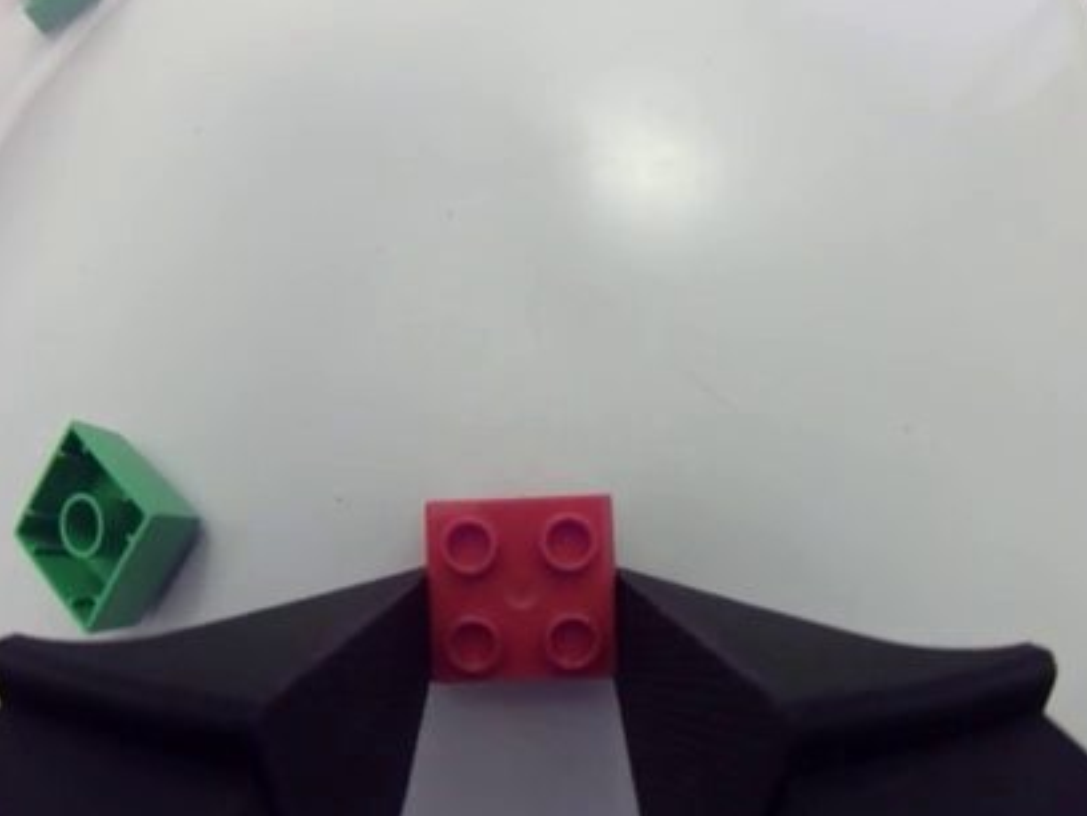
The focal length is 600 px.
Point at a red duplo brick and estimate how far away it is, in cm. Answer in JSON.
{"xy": [523, 558], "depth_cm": 9.2}
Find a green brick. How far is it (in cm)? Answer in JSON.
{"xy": [102, 529], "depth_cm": 9.8}
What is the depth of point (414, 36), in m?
0.143
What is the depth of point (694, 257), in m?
0.128
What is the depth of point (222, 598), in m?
0.116
